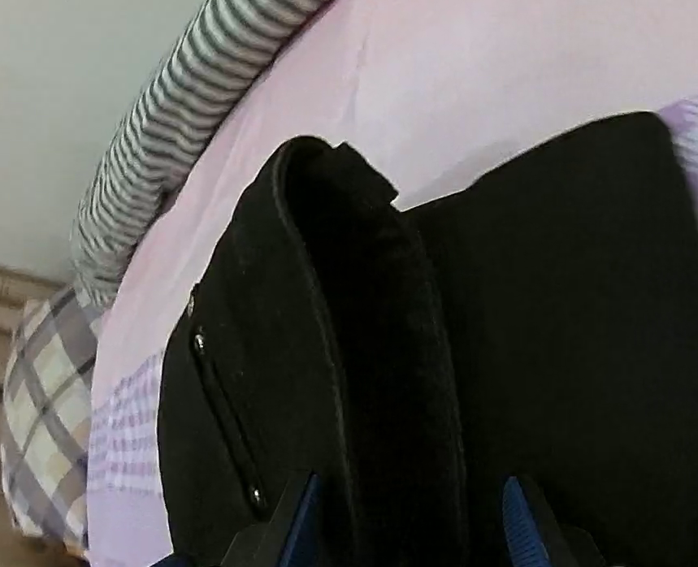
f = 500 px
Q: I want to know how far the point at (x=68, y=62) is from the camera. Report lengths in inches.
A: ~22.9 in
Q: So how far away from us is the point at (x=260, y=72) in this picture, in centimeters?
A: ~44.9 cm
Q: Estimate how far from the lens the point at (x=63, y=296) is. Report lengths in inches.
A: ~35.8 in
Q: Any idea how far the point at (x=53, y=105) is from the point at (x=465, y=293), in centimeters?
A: ~76.2 cm
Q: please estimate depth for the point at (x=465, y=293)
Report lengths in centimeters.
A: ~14.2 cm
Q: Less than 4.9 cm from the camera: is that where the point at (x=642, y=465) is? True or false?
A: False
